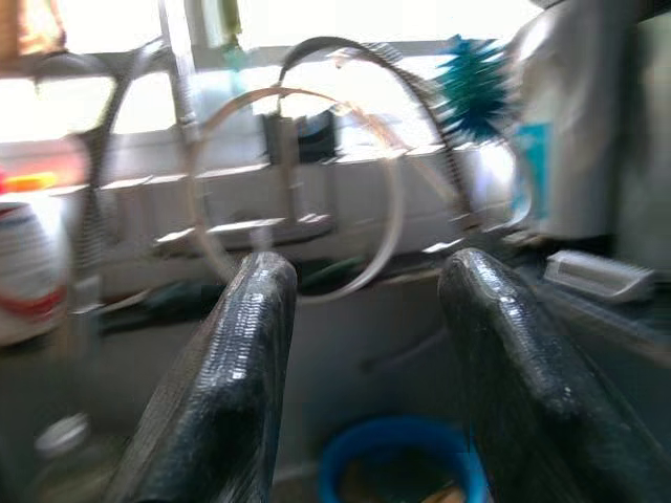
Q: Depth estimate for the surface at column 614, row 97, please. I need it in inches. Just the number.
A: 14.8
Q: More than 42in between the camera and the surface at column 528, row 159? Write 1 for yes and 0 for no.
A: 0
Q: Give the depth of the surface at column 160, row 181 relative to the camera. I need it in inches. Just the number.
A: 16.6
